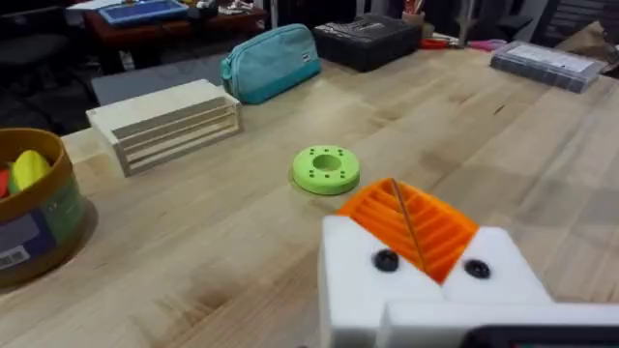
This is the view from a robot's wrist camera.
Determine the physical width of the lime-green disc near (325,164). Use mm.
About 85 mm.

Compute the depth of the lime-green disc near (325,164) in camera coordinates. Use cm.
About 47.8 cm.

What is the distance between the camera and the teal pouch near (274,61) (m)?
About 0.643 m.

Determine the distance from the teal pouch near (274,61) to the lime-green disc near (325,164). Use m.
About 0.269 m.

